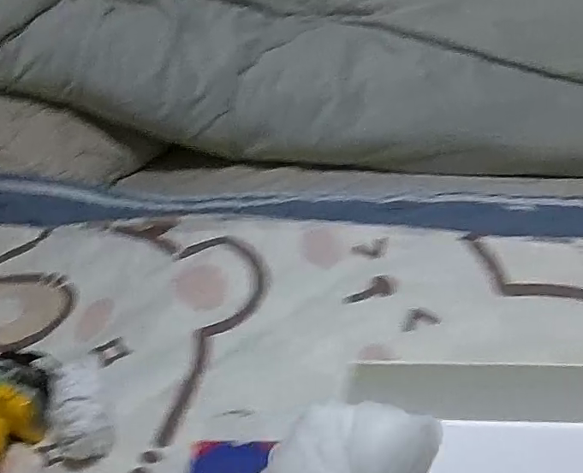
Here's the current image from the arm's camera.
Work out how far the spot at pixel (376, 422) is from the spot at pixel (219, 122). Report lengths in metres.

Looks like 0.640m.

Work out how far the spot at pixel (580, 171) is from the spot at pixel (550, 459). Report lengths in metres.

Looks like 0.400m.

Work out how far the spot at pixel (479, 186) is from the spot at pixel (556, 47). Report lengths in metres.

Looks like 0.196m.

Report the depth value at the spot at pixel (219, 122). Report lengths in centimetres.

Depth: 73.8cm.

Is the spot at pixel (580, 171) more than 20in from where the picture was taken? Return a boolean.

true

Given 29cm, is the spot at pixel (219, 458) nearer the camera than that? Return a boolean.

false

